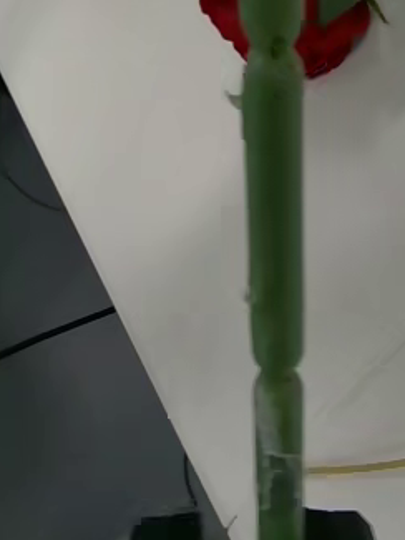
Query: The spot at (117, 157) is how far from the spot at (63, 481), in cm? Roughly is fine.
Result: About 164 cm, straight-line.
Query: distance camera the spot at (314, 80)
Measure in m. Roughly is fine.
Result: Around 0.33 m.
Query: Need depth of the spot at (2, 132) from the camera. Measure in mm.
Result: Estimated at 2279 mm.
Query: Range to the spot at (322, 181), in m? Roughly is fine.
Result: 0.33 m from the camera.
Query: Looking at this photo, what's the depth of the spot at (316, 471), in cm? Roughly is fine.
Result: Its depth is about 33 cm.
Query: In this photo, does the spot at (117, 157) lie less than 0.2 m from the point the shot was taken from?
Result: no
